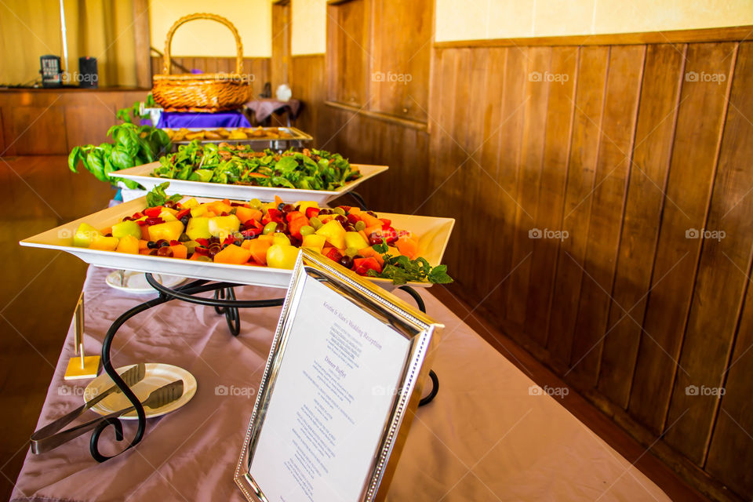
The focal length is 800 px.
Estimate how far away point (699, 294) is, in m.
1.42
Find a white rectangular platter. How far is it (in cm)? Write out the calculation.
Location: (223, 272)
Edge pixels: (23, 244), (443, 250)
Apparent size = √((443 − 23)² + (250 − 244)²) = 420 px
Actual size ≈ 49.1 cm
Depth = focal length × actual size / apparent size = 800 × 49.1 / 420 = 93.5 cm
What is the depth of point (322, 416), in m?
0.69
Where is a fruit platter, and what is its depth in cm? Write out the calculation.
Location: (252, 238)
Edge pixels: (20, 241), (444, 248)
Apparent size = √((444 − 20)² + (248 − 241)²) = 424 px
Actual size ≈ 50.7 cm
Depth = focal length × actual size / apparent size = 800 × 50.7 / 424 = 95.7 cm
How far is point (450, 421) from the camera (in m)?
0.87
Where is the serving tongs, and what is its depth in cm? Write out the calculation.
Location: (78, 412)
Edge pixels: (31, 445), (145, 365)
Apparent size = √((145 − 31)² + (445 − 365)²) = 139 px
Actual size ≈ 13.9 cm
Depth = focal length × actual size / apparent size = 800 × 13.9 / 139 = 80.0 cm
